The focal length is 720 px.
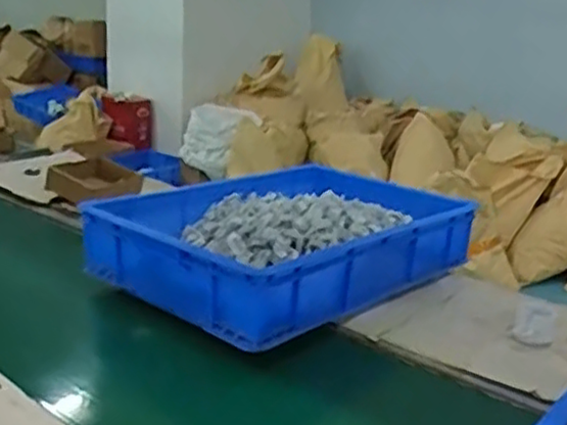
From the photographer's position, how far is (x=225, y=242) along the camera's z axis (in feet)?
3.85

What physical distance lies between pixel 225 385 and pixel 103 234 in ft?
0.97

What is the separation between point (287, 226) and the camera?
116.6cm

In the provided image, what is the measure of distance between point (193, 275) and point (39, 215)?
0.69 meters

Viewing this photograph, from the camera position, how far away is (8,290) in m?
1.17

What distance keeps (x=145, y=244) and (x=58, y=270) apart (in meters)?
0.20

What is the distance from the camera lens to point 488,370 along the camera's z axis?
94.8 cm

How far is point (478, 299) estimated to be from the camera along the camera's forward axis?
1.20 m

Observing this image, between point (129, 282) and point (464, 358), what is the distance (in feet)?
1.69

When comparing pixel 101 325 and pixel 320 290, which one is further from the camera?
pixel 101 325

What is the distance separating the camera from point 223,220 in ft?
4.24

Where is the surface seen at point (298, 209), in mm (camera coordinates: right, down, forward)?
(26, -4, 1191)

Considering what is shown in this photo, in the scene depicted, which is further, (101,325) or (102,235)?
(101,325)

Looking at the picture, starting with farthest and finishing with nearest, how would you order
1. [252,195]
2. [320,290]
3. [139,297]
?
[252,195] → [139,297] → [320,290]

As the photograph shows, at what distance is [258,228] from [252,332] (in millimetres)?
252

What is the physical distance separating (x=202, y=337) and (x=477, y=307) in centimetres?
44.9

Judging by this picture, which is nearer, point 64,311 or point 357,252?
point 357,252

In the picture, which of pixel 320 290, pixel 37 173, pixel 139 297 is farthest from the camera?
pixel 37 173

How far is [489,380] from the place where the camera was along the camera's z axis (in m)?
0.92

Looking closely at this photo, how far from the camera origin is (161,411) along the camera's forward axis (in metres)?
1.15

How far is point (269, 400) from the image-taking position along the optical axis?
1076mm

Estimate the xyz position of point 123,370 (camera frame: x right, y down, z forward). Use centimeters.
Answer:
(-26.0, 25.7, 118.2)

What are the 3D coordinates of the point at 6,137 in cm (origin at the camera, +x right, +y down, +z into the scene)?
(-71.8, -19.5, 190.3)
